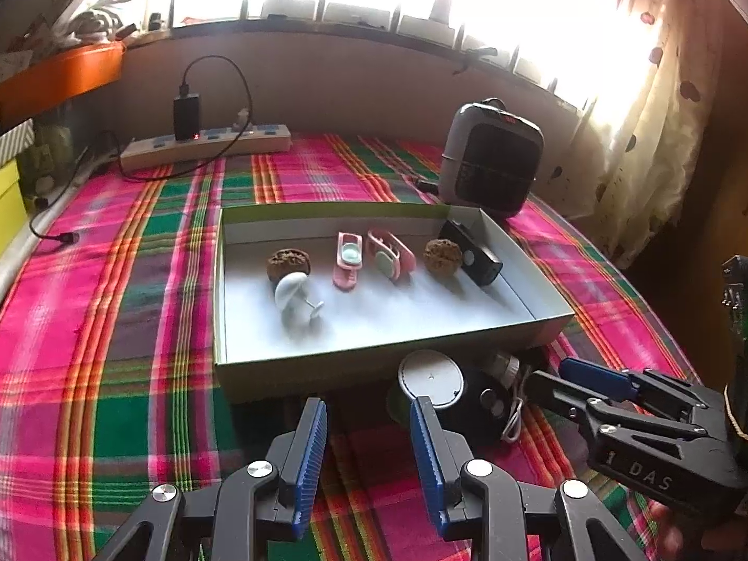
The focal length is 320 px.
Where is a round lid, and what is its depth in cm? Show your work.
Pixel: (427, 373)
Opposite edges: (400, 365), (463, 390)
Size in pixels = sqrt((463 - 400)^2 + (390 - 365)^2) = 68 px
Physical size: about 3.4 cm
Distance = focal length * physical size / size in pixels = 320 * 3.4 / 68 = 16.0 cm
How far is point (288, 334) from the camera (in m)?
0.19
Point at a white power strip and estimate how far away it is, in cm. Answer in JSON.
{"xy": [150, 153], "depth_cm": 32.6}
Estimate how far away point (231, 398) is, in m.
0.15
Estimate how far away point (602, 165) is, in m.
0.59
